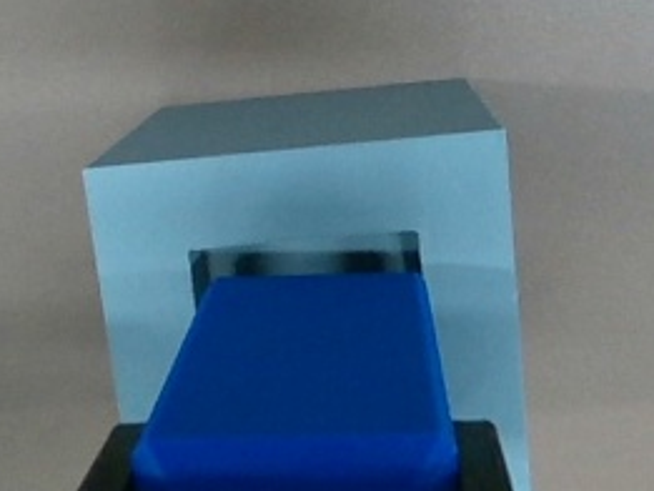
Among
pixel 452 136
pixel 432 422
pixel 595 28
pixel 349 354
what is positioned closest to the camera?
pixel 432 422

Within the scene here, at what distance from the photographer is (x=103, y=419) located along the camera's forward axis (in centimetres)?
31.1

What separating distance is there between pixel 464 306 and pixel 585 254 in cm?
9.1

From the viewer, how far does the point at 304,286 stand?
0.653 ft

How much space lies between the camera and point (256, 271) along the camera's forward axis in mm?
217

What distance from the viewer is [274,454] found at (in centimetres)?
13.9

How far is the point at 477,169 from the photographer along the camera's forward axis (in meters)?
0.20

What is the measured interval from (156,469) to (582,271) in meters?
0.18

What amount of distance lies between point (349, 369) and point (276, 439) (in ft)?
0.08

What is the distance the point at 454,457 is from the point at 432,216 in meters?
0.08

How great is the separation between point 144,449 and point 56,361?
0.17 metres

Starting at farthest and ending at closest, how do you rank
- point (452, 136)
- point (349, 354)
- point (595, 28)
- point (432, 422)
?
point (595, 28)
point (452, 136)
point (349, 354)
point (432, 422)

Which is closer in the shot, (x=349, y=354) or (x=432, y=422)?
(x=432, y=422)

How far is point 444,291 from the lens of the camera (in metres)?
0.21

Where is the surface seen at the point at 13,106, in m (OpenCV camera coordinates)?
(-0.091, -0.041, 0.283)

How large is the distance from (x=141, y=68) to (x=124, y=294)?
0.292 ft

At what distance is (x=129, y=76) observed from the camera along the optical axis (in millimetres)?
279

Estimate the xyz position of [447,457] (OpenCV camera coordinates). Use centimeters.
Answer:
(1.7, 2.9, 13.8)

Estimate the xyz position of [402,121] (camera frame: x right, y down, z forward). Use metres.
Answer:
(0.017, -0.029, 0.222)

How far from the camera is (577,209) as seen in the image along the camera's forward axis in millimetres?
286

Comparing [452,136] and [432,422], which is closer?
[432,422]

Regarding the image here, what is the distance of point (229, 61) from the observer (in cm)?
27.7
